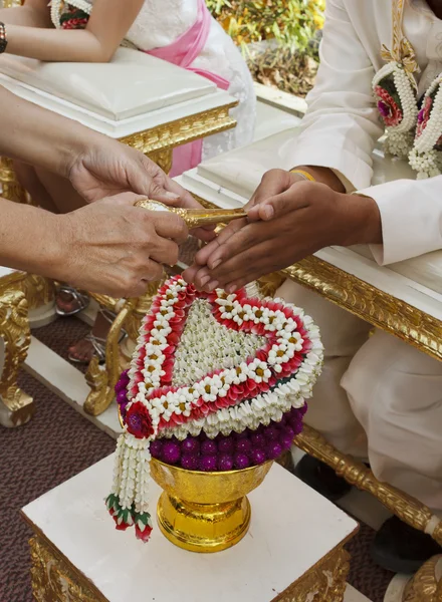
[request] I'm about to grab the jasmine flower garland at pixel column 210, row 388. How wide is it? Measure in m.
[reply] 0.23 m or so.
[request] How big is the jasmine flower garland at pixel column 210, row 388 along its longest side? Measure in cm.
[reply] I'd say 32 cm.
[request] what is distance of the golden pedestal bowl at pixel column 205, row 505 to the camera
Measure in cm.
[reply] That's 137 cm.
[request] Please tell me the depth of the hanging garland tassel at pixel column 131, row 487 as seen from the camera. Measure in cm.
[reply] I'd estimate 128 cm.
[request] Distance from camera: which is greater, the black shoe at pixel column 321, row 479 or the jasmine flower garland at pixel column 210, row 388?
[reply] The farther one is the black shoe.
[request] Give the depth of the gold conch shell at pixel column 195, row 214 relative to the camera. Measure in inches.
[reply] It's roughly 56 in from the lens.
